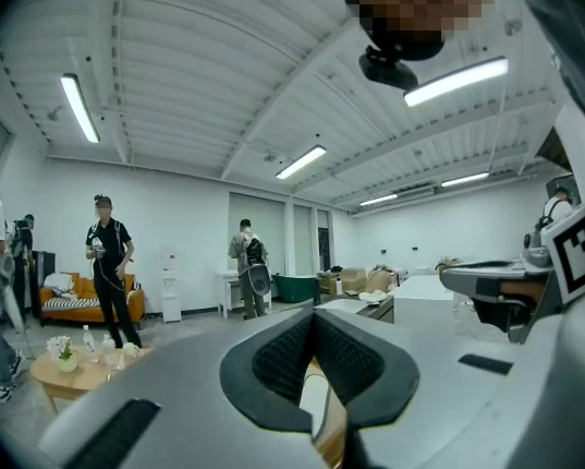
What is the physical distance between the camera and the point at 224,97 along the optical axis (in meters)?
1.471

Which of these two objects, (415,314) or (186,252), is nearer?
(415,314)

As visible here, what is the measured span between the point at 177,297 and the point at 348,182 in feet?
13.757

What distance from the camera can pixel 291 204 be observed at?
4323 millimetres

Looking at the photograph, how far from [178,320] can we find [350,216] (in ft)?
17.350

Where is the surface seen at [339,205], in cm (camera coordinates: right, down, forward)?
(147.6, -91.8, 501.4)

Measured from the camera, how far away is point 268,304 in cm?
321.8

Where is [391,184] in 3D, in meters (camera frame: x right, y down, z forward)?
(2.453, -1.240, 3.564)

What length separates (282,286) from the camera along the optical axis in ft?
11.373

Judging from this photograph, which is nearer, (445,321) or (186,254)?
(445,321)

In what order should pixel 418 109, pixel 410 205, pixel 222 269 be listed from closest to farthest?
pixel 418 109, pixel 222 269, pixel 410 205

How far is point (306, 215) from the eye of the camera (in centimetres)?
480.5

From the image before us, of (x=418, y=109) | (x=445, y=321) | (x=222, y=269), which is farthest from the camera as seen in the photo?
(x=222, y=269)

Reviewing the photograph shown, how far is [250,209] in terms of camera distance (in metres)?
3.740

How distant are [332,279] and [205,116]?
12.790ft

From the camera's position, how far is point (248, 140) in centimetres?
202.1

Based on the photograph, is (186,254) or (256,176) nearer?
(186,254)

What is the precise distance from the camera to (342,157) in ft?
8.960

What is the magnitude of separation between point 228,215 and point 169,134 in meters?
1.832

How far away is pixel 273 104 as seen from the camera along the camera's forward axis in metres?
1.437

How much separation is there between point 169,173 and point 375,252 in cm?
571.6

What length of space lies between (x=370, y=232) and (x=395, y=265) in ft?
4.285

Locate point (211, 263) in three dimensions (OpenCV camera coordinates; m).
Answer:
(-1.550, 0.556, 3.026)
